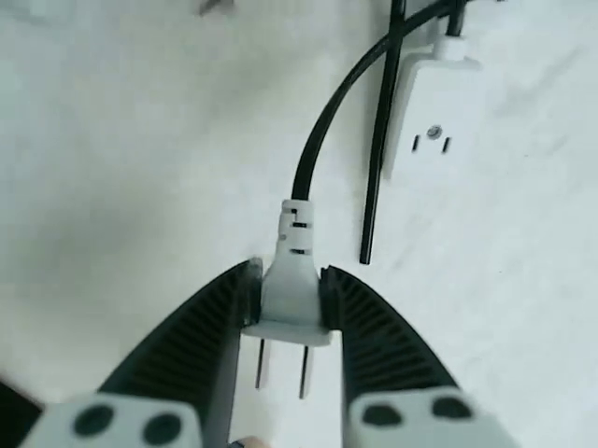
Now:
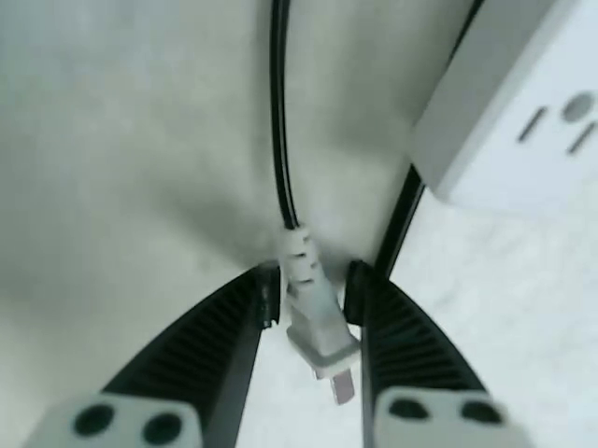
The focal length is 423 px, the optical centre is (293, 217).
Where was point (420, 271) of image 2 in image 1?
[378, 244]
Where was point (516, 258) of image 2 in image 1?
[431, 228]
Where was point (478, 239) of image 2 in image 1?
[406, 219]
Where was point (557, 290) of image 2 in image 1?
[463, 246]
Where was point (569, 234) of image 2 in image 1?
[458, 209]
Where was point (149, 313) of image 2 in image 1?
hidden
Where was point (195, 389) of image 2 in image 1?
on the gripper
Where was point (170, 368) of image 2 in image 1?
on the gripper
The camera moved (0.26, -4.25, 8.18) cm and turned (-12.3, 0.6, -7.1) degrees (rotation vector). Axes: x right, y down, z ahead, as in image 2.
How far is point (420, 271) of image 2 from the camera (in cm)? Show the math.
Match in image 1: (378, 244)
Lens distortion: small
With the camera's turn undone = (378, 244) rotated by (12.3, -0.6, 7.1) degrees = (376, 163)
Shift in y = 163 - 271 = -108 px
Pixels from centre = 163 - 217 = -54 px
Depth = (focal length · move down - pixels from centre · move ahead) / shift = (423 · (-4.25) - (-54) · 8.18) / (-108) = (-1797.75 - (-441.72)) / (-108) = -1356.03 / (-108) = 12.6 cm
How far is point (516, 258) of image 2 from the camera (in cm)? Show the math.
Match in image 1: (431, 228)
Lens distortion: small
With the camera's turn undone = (431, 228) rotated by (12.3, -0.6, 7.1) degrees = (431, 154)
Shift in y = 154 - 258 = -104 px
Pixels from centre = 154 - 217 = -63 px
Depth = (focal length · move down - pixels from centre · move ahead) / shift = (423 · (-4.25) - (-63) · 8.18) / (-104) = (-1797.75 - (-515.34)) / (-104) = -1282.41 / (-104) = 12.3 cm
